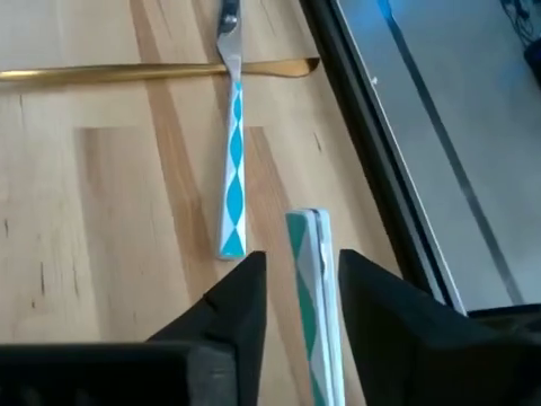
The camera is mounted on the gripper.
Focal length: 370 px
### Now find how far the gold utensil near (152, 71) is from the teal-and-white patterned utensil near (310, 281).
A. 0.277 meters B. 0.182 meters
B.

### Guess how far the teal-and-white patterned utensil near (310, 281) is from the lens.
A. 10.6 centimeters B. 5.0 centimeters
A.

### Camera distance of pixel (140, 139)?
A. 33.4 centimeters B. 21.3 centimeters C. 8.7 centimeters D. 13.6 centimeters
B.

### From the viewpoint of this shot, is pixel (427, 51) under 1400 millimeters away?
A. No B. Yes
A.

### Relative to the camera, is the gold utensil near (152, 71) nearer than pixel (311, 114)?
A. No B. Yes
B.

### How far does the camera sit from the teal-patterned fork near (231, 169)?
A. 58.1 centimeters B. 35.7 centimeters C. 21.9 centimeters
C.

